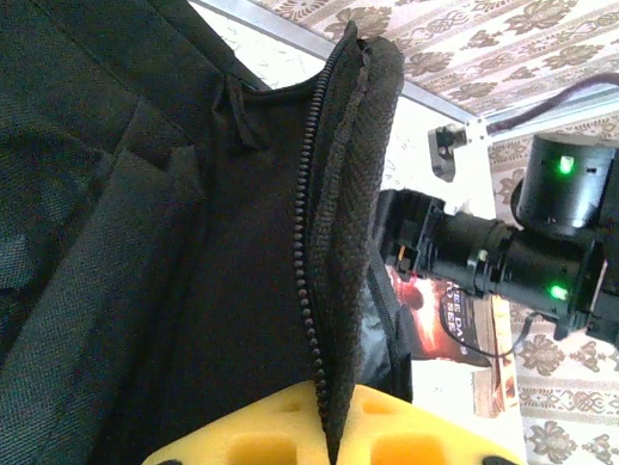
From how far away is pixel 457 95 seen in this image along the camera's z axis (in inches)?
27.32

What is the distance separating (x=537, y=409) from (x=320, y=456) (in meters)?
0.836

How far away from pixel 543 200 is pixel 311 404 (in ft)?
0.872

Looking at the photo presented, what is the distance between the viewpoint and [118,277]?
0.194 meters

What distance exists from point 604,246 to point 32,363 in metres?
0.302

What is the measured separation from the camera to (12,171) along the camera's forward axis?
0.535 feet

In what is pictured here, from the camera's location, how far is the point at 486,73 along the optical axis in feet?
2.048

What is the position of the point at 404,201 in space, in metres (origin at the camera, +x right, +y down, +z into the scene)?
(0.074, -0.024, 0.362)

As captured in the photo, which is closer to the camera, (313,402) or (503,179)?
(313,402)

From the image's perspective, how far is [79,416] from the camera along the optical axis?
16.9 centimetres

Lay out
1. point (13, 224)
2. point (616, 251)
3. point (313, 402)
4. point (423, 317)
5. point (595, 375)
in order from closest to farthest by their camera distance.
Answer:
point (313, 402), point (13, 224), point (616, 251), point (423, 317), point (595, 375)

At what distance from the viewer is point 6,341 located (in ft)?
0.518

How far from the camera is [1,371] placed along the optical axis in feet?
0.504

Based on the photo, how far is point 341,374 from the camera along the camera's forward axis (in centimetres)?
7.6

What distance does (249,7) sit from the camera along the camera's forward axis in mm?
411

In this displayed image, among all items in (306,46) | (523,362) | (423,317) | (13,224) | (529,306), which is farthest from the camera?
(523,362)

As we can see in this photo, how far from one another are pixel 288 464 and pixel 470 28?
1.751ft

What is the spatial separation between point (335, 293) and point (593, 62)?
701 millimetres

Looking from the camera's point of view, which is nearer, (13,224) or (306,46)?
(13,224)

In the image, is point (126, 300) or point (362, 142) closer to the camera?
point (362, 142)

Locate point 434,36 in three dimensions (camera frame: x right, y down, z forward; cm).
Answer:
(13.9, -21.8, 51.3)

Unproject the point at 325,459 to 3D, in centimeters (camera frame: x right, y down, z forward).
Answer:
(0.2, 3.1, 6.4)

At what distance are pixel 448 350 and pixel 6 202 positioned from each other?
0.472 metres
